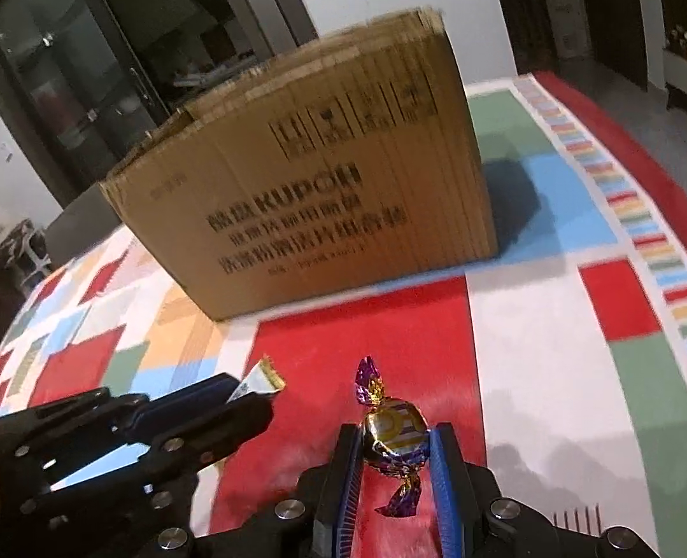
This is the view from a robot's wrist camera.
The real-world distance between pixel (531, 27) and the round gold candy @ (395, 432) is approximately 3.578 m.
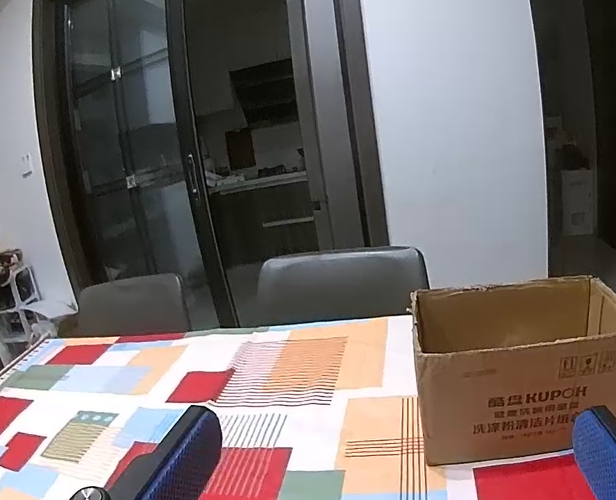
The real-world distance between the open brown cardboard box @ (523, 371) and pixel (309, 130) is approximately 1.560 m.
